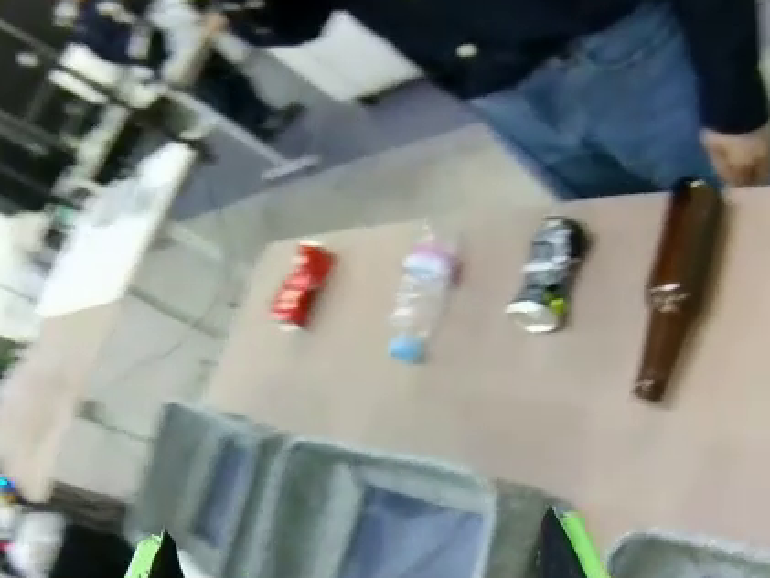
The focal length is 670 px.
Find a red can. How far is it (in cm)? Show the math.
Location: (313, 262)
Edge pixels: (283, 327), (321, 245)
Apparent size = sqrt((321 - 283)^2 + (327 - 245)^2) = 90 px
Actual size: about 13.3 cm
Depth = focal length * actual size / apparent size = 670 * 13.3 / 90 = 99.0 cm
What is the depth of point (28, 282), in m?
5.150
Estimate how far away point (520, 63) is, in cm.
62.6
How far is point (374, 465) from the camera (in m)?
0.658
